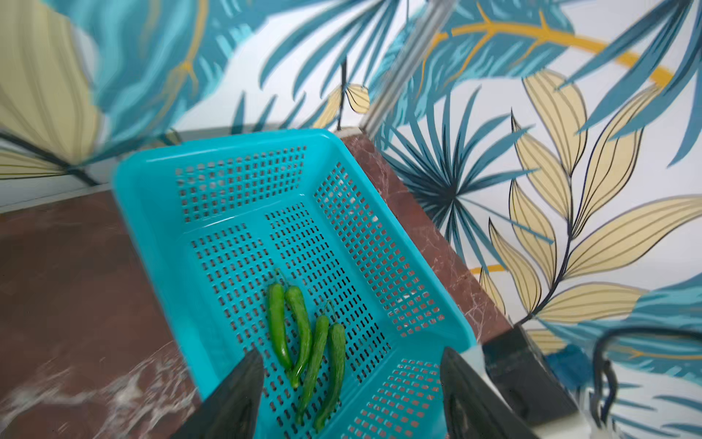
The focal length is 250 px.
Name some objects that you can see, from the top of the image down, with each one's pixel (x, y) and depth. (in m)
1. turquoise plastic basket: [211, 223]; 0.325 m
2. green chili pepper: [276, 293]; 0.300 m
3. green chili pepper: [294, 296]; 0.308 m
4. green chili pepper: [322, 323]; 0.308 m
5. green chili pepper: [338, 340]; 0.307 m

